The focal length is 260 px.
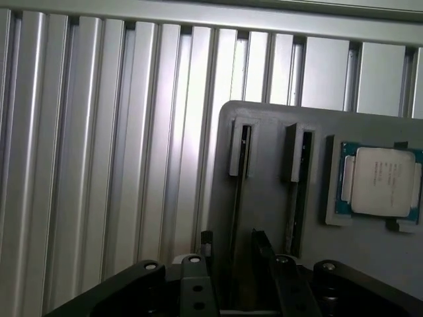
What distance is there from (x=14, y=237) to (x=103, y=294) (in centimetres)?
15.0

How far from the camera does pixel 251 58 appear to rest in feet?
0.60

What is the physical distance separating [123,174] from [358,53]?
189 millimetres

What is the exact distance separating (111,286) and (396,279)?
18.5cm

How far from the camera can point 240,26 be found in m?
0.18

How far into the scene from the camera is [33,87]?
18.3 cm

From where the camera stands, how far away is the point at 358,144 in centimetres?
16.3

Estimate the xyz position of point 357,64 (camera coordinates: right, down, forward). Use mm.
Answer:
(104, -70, 184)

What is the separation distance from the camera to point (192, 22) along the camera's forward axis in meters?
0.18

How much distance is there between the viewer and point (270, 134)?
0.572 feet

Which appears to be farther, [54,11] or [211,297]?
[54,11]

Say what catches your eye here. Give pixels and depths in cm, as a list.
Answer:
- square chip (381, 182): 16.0 cm
- gray holder (370, 263): 17.4 cm
- ram (239, 197): 17.0 cm

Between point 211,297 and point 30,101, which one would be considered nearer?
point 211,297

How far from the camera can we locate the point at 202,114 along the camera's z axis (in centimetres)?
18.3

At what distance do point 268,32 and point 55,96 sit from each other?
15.8 centimetres

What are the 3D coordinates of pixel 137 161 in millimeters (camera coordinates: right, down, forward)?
(-52, 0, 183)

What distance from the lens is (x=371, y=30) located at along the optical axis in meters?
0.18

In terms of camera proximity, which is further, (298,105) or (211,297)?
(298,105)
